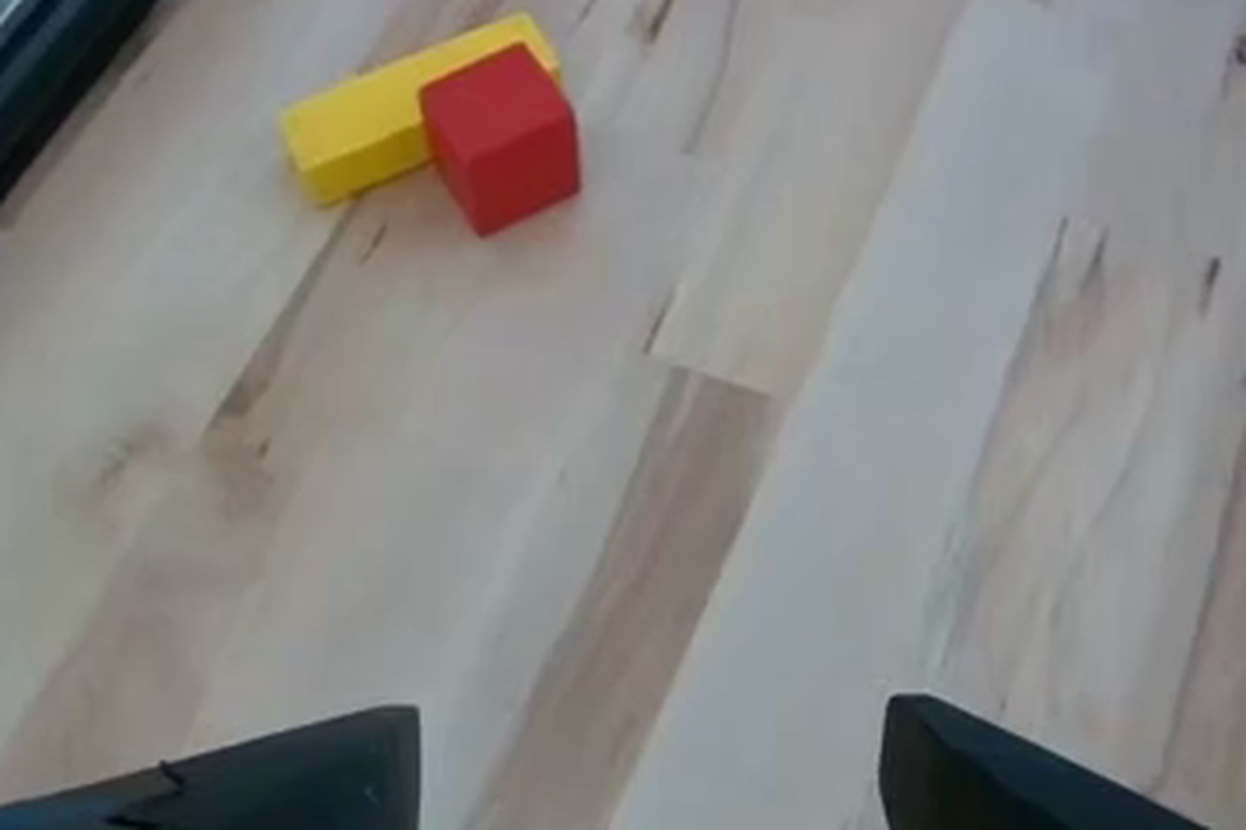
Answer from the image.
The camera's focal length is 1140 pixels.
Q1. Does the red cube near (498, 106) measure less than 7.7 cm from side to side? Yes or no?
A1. yes

